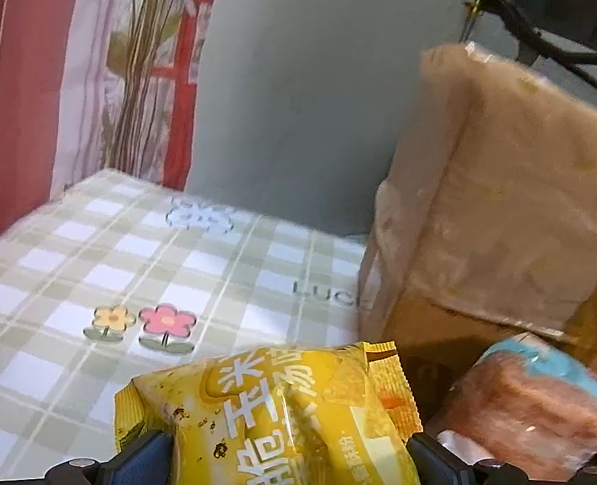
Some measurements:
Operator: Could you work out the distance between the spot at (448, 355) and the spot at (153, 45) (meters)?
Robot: 0.576 m
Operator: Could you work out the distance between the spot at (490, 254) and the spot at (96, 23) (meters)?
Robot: 0.485 m
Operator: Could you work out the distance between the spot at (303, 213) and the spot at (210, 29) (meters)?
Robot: 0.702 m
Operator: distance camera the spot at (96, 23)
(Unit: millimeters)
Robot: 477 mm
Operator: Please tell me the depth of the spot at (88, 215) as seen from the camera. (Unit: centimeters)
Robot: 44.8 cm
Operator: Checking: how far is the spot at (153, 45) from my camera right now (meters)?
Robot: 0.621 m
